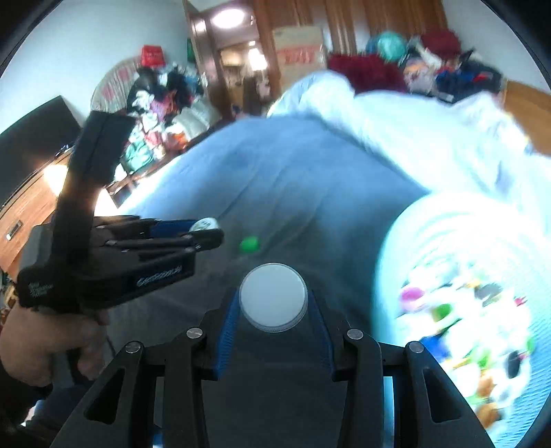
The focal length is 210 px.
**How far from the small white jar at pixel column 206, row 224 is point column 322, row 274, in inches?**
6.4

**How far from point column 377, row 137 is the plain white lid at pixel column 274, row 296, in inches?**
23.3

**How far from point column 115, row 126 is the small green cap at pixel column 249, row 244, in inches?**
10.6

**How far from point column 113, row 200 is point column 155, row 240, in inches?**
49.9

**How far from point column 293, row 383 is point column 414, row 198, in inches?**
16.4

